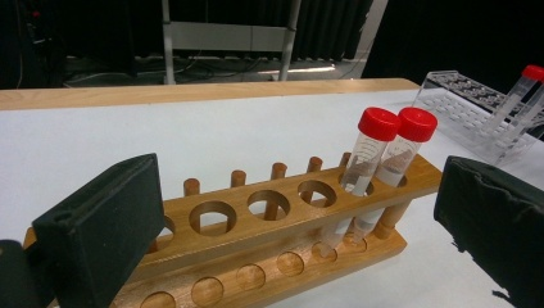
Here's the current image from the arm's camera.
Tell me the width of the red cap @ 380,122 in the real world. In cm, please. 1.9
